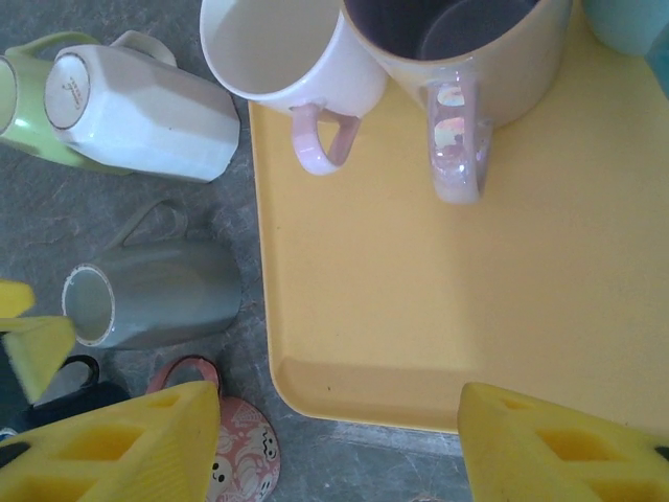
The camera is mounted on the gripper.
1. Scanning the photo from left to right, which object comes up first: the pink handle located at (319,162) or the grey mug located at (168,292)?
The grey mug.
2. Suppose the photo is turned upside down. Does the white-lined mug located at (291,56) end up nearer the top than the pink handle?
No.
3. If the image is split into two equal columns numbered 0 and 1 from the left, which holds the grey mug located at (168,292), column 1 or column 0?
Column 0.
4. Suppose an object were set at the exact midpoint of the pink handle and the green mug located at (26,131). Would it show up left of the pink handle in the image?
Yes.
